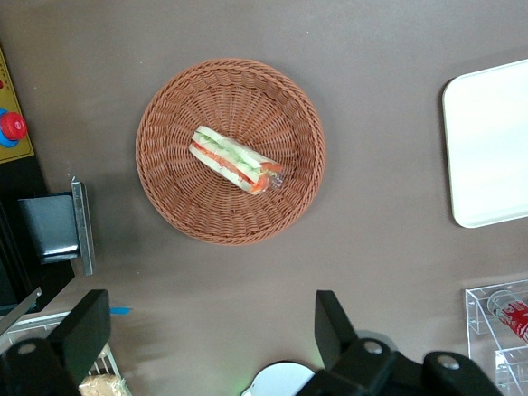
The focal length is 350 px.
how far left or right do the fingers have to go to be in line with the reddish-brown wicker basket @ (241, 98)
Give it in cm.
1.6 cm to the right.
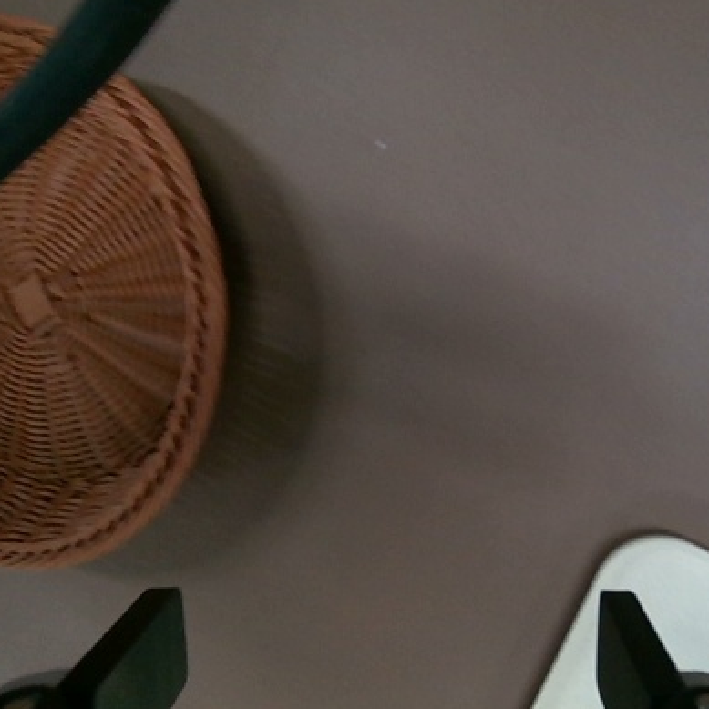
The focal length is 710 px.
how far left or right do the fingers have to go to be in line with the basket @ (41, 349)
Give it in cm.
22.6 cm to the left.
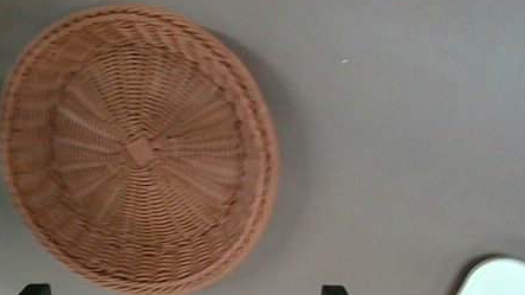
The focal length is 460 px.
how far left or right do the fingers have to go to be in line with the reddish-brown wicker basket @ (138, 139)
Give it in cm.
7.5 cm to the left.
